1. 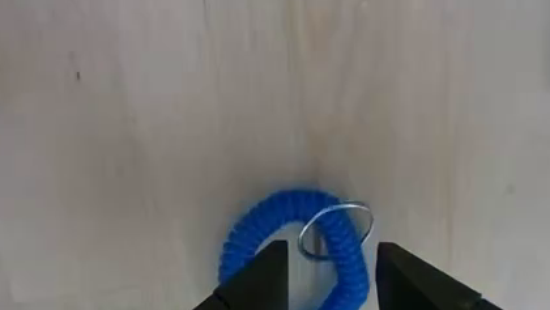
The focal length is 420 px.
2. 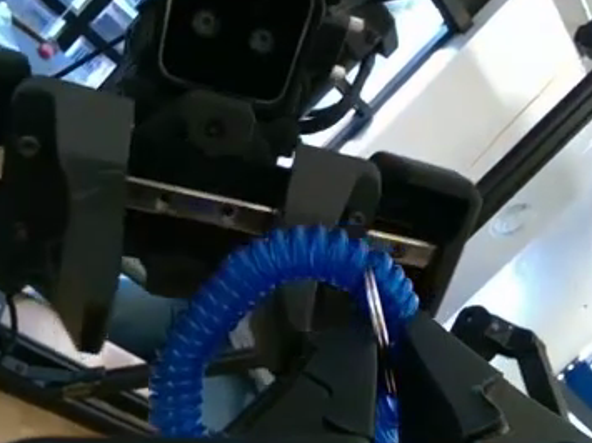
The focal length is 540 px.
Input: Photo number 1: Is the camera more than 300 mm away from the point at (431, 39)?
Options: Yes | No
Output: No
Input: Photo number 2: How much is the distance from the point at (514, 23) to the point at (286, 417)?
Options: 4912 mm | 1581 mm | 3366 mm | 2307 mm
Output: 3366 mm
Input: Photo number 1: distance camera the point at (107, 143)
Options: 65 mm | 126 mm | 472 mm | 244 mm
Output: 126 mm
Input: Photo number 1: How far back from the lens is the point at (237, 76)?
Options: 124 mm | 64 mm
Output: 124 mm
